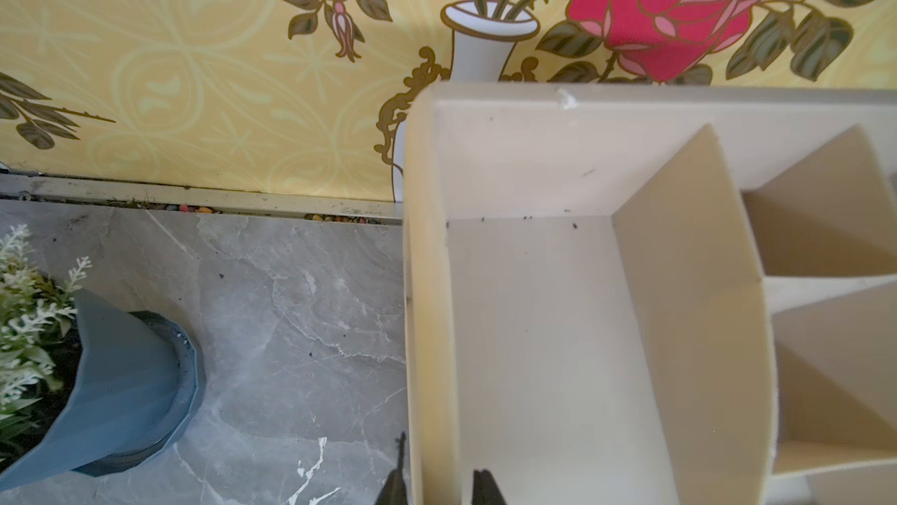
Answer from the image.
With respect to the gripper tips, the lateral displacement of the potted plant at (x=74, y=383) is 22 centimetres to the left.
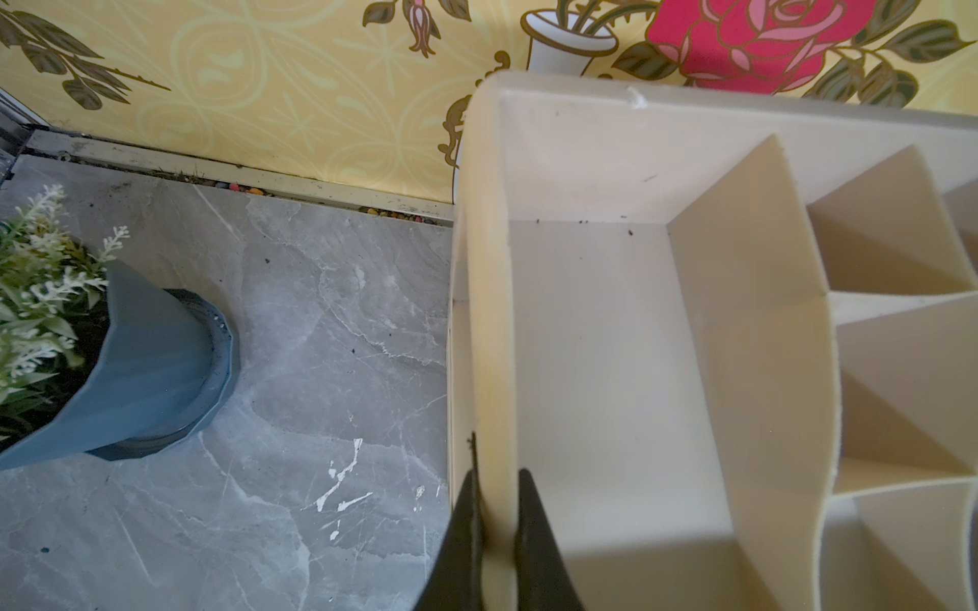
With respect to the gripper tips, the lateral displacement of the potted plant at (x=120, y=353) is 22 centimetres to the left.
